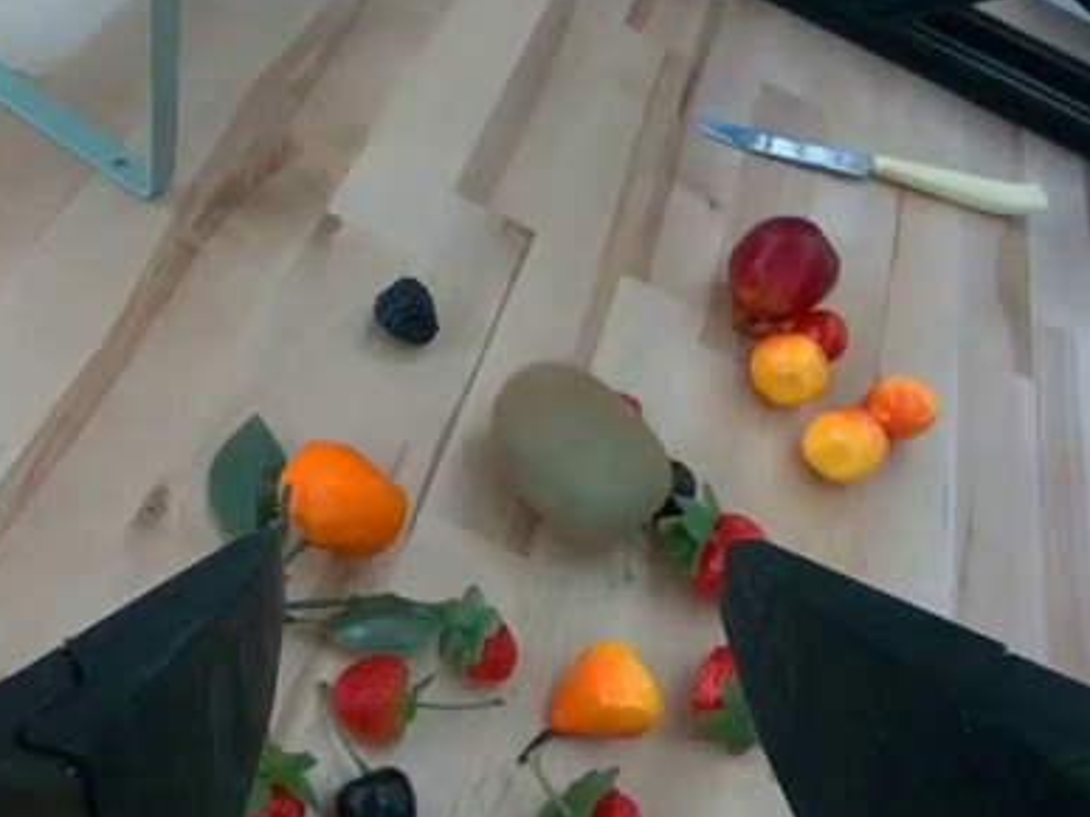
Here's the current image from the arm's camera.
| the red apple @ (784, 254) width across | 1.8 inches |
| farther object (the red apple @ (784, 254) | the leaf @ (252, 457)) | the red apple |
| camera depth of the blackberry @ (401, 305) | 14.1 inches |
